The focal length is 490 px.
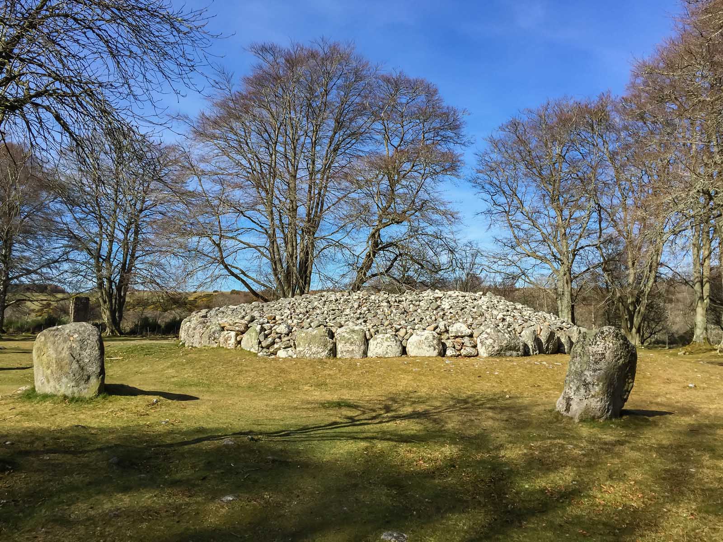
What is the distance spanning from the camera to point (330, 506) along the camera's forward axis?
391 centimetres

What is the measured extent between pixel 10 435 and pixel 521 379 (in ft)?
29.3

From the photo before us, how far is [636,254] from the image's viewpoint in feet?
53.6

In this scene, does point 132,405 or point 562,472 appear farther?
point 132,405

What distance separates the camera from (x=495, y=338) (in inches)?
501

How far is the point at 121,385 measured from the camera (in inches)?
309

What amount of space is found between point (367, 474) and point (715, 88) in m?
10.2

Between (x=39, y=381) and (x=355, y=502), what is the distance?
5486 mm

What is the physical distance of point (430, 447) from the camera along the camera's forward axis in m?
5.57

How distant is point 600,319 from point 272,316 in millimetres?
21916

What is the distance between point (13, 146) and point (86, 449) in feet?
66.2

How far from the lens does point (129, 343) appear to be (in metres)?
16.7

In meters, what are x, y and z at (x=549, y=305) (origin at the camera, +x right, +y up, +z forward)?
(12.12, -2.20, 31.78)

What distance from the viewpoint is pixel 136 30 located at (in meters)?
5.14

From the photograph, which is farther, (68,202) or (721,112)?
(721,112)

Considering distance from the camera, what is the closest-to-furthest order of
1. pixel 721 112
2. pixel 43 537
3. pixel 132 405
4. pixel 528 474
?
pixel 43 537 → pixel 528 474 → pixel 132 405 → pixel 721 112

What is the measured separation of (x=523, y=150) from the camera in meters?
22.1

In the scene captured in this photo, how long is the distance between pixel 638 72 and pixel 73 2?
576 inches

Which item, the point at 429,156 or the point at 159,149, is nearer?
the point at 159,149

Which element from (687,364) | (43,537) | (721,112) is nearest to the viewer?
(43,537)

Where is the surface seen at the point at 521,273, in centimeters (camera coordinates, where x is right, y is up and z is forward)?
(737, -14, 2266)

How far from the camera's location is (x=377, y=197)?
19109mm

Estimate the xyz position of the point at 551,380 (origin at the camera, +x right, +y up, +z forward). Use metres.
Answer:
(4.04, -2.34, 10.48)
